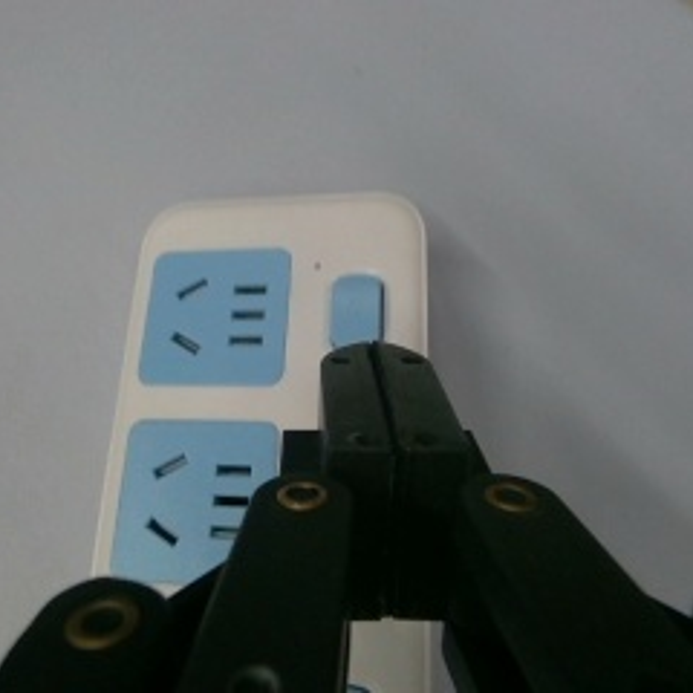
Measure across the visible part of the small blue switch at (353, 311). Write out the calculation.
True size: about 1.1 cm
Endpoints: (333, 311), (382, 311)
Size in pixels = 382 - 333 = 49 px
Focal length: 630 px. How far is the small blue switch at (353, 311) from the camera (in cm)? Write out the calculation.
Depth = focal length * true size / size in pixels = 630 * 1.1 / 49 = 14.1 cm
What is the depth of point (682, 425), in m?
0.148
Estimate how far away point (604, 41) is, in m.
0.188
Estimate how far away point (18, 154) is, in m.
0.214
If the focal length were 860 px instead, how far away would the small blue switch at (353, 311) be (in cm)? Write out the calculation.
Depth = focal length * true size / size in pixels = 860 * 1.1 / 49 = 19.3 cm
